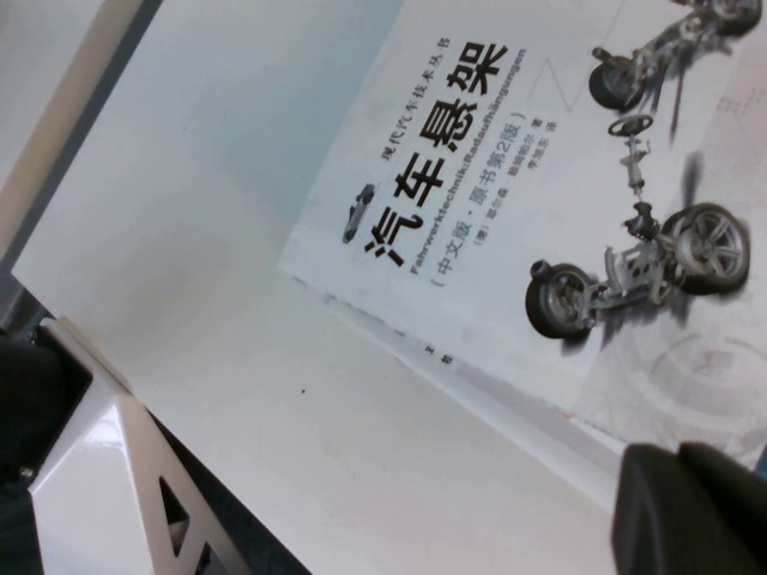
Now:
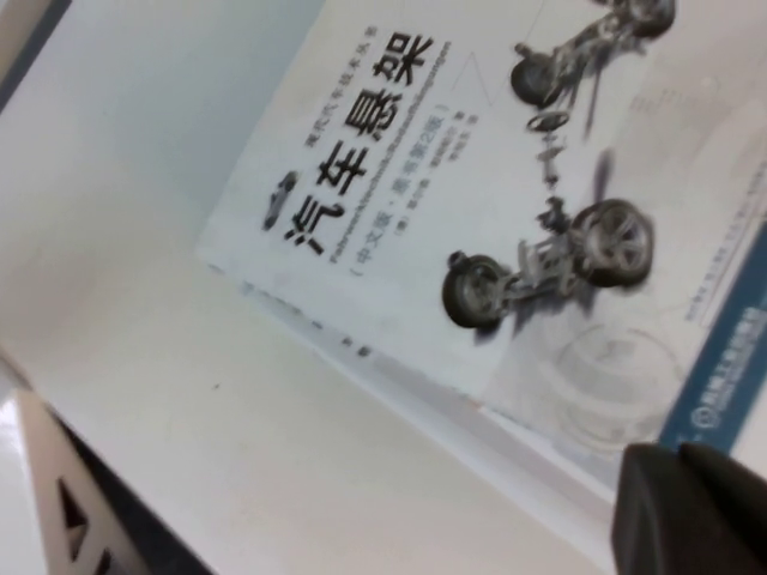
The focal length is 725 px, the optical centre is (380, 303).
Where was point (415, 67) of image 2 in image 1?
[489, 76]
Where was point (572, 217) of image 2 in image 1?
[660, 223]
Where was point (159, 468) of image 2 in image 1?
[252, 470]
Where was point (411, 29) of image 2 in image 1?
[485, 38]
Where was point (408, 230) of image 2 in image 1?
[488, 240]
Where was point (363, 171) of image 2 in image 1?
[440, 182]
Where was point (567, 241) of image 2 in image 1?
[657, 247]
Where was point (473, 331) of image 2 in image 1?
[560, 341]
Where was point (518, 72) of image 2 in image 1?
[596, 76]
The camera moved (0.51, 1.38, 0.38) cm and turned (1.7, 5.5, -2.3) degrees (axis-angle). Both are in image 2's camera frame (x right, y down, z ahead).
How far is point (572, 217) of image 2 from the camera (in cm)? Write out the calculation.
Same point in image 1: (660, 223)
Lens distortion: small
Without the rotation = (660, 223) rotated by (-1.7, -5.5, 2.3) degrees = (584, 256)
Shift in y = 256 - 217 = 39 px
Pixels from centre = 256 - 303 = -47 px
Depth = (focal length * move down - pixels from centre * move ahead) / shift = (725 * 1.38 - (-47) * 0.38) / 39 = (1000.5 - (-17.86)) / 39 = 1018.36 / 39 = 26.1 cm
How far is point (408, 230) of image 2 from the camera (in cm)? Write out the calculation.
Same point in image 1: (488, 240)
Lens distortion: small
Without the rotation = (488, 240) rotated by (-1.7, -5.5, 2.3) degrees = (419, 265)
Shift in y = 265 - 230 = 35 px
Pixels from centre = 265 - 303 = -38 px
Depth = (focal length * move down - pixels from centre * move ahead) / shift = (725 * 1.38 - (-38) * 0.38) / 35 = (1000.5 - (-14.44)) / 35 = 1014.94 / 35 = 29.0 cm
